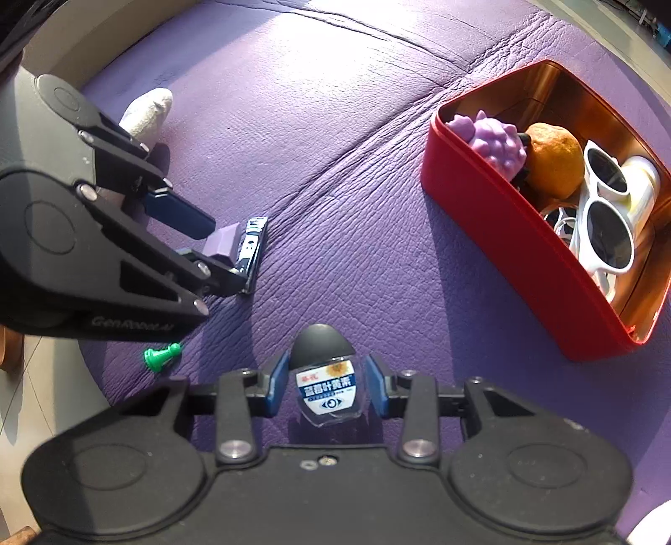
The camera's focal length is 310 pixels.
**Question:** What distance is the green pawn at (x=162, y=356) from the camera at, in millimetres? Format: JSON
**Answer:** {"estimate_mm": 190}

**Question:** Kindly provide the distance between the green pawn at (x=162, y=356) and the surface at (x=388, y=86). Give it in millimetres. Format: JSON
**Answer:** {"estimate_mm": 298}

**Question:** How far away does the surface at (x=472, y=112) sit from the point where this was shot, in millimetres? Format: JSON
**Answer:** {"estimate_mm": 178}

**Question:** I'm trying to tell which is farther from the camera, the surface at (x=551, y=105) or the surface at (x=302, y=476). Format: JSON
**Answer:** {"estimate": "surface at (x=551, y=105)"}

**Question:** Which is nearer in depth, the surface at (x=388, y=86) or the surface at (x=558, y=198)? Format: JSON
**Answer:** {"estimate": "surface at (x=558, y=198)"}

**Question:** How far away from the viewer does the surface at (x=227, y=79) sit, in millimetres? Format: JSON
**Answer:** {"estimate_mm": 288}

